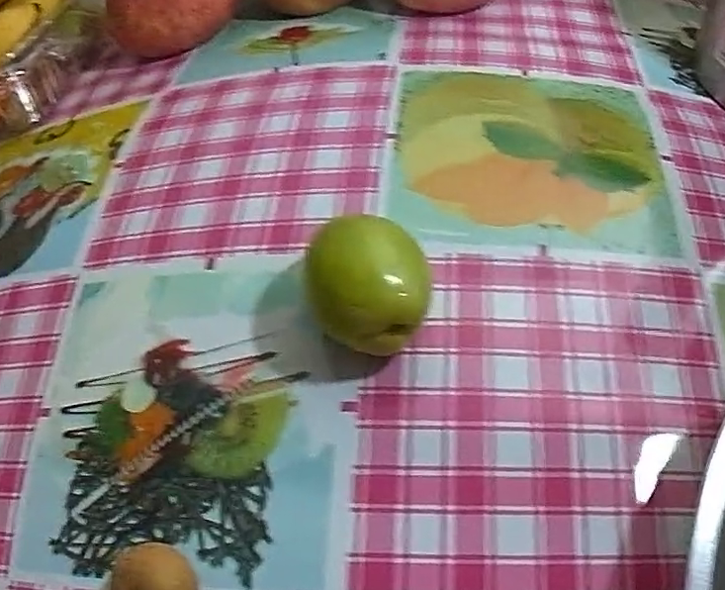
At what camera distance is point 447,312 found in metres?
0.21

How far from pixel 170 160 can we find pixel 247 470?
0.16 m

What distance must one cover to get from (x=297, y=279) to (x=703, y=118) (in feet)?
0.70

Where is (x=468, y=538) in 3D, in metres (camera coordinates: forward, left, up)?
(0.160, -0.030, -0.068)

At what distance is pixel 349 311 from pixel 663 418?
10.4 cm

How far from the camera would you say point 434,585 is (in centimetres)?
15.3

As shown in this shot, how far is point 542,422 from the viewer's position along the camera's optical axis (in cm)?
17.7

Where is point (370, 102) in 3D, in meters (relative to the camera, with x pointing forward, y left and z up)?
(0.275, -0.001, 0.091)

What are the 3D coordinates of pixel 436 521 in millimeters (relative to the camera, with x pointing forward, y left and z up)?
(164, -21, -64)

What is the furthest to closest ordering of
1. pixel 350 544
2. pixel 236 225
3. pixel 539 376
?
pixel 236 225 → pixel 539 376 → pixel 350 544

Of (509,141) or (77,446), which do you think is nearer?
(77,446)

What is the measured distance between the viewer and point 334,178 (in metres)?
0.25

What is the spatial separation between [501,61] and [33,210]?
239 mm

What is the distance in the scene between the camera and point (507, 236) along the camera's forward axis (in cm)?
22.1

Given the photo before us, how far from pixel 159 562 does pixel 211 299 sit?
0.10 meters

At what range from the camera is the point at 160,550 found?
150 mm

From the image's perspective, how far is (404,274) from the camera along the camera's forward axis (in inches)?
6.99

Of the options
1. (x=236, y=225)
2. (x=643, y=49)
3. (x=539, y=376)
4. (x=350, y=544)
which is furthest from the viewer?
(x=643, y=49)

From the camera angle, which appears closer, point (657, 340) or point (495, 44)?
point (657, 340)

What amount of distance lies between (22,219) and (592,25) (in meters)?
0.32

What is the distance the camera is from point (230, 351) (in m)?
0.21

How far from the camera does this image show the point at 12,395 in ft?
0.70

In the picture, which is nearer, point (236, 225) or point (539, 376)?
point (539, 376)
